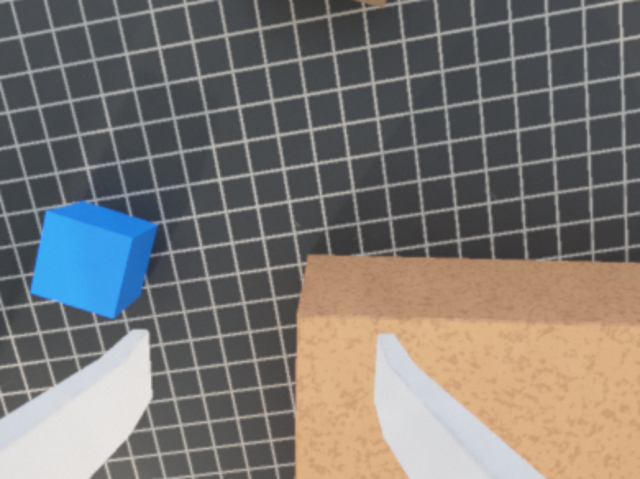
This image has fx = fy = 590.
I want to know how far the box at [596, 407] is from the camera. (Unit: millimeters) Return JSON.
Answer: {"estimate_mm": 184}
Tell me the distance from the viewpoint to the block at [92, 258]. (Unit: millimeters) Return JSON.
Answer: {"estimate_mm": 237}
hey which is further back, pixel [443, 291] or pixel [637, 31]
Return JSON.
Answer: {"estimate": "pixel [637, 31]"}
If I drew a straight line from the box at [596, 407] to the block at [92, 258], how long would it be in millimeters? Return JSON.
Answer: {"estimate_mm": 193}
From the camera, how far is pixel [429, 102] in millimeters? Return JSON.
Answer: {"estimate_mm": 260}
